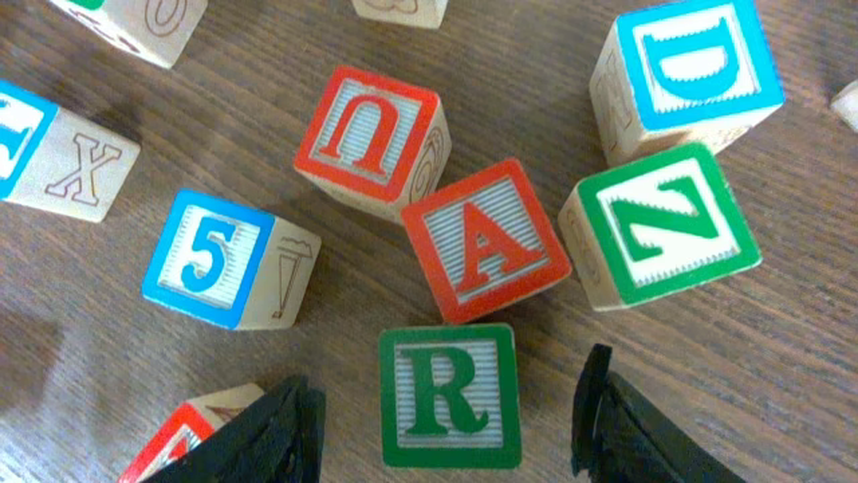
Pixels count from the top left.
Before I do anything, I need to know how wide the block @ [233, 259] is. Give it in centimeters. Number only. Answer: 4.0
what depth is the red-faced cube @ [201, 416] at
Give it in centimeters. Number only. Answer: 10.2
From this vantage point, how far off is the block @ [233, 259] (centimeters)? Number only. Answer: 10.7
